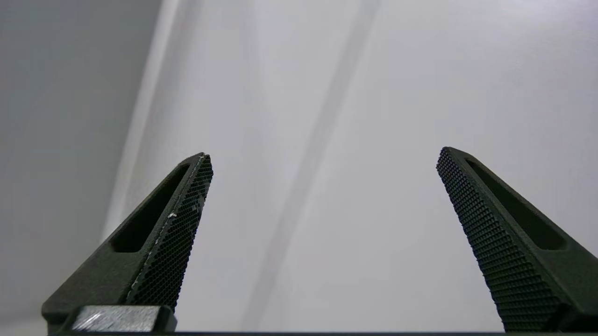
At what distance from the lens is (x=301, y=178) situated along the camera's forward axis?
0.485 m

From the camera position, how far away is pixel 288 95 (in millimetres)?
492

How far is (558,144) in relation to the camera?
36.4cm

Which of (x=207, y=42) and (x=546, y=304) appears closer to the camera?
(x=546, y=304)

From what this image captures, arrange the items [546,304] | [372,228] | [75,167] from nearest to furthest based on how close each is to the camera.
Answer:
[546,304] < [372,228] < [75,167]

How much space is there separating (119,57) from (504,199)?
2.202 ft

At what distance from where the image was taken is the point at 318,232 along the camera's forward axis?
47.4cm

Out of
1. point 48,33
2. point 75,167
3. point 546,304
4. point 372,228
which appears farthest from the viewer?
point 75,167

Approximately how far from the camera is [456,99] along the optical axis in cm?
40.3

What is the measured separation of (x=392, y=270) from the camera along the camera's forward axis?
1.425 ft

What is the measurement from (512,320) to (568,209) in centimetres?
38.3

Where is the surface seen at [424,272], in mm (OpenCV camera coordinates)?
(171, 139, 419)

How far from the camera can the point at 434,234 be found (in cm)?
41.4

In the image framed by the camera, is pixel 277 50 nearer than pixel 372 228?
No

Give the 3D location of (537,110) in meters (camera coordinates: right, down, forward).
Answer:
(0.291, -0.075, 0.371)

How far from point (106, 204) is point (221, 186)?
0.318 metres

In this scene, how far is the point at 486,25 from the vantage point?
0.387 meters

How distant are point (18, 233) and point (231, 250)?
41.9cm

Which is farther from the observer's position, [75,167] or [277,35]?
[75,167]

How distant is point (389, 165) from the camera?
43.5 cm

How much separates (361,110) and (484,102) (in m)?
0.160

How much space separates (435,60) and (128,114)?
0.580 meters

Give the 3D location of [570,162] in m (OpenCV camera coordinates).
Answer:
(0.321, -0.011, 0.360)
